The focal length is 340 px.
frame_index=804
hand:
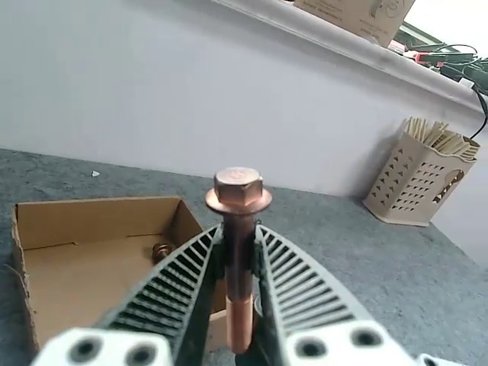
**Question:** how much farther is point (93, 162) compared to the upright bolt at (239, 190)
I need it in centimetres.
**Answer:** 35.3 centimetres

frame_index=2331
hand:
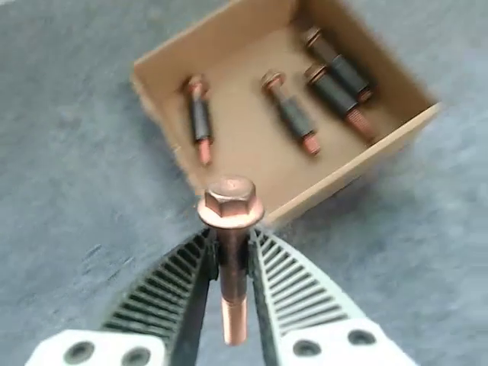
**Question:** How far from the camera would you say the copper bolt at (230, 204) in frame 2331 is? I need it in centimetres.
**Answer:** 10.5 centimetres

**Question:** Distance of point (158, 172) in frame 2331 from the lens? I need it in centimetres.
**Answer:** 28.4 centimetres

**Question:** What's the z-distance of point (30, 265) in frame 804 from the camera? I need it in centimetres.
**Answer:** 28.8 centimetres

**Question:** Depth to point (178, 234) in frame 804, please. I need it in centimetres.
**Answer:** 36.8 centimetres

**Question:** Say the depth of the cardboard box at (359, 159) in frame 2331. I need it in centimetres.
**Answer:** 21.2 centimetres

